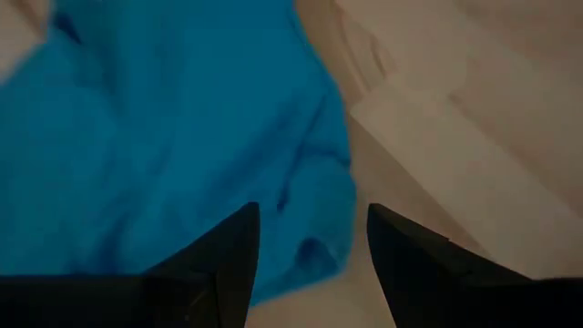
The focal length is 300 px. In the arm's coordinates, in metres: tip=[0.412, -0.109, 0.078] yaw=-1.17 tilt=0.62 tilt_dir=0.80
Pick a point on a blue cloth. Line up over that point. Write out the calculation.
Blue cloth: pixel (173, 115)
Spot straight below the gripper: (344, 223)
Error right in the picture ≈ -0.118 m
Error up in the picture ≈ 0.078 m
Picture right, in the arm's axes = (cos(yaw), sin(yaw)) = (cos(-1.17), sin(-1.17)) = (0.390, -0.921)
Picture up, in the arm's axes = (-sin(yaw), cos(yaw)) = (0.921, 0.390)
Move = error right × picture right + error up × picture up = -0.118 × (0.390, -0.921) + 0.078 × (0.921, 0.390) = (0.026, 0.139) m
Goal = tip + move = (0.412, -0.109) + (0.026, 0.139) = (0.438, 0.030) m
Length of the move = √(0.026² + 0.139²) = 0.141 m
Lined up before the move (within 0.02 m)? 0.141 ≥ 0.02, so no
